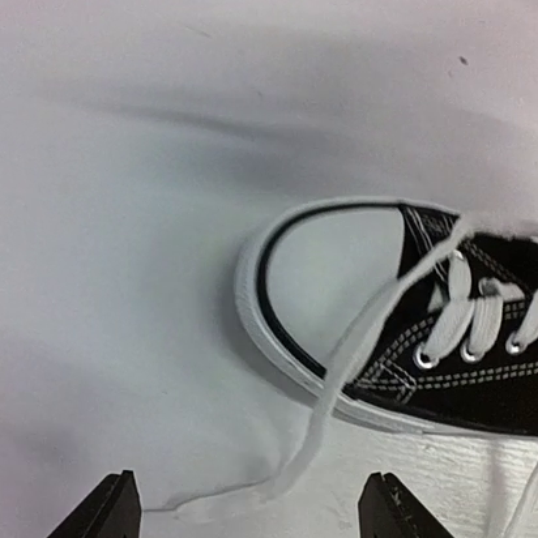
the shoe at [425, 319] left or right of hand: right
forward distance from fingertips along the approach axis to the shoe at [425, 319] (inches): 2.1
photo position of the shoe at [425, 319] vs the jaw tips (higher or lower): higher
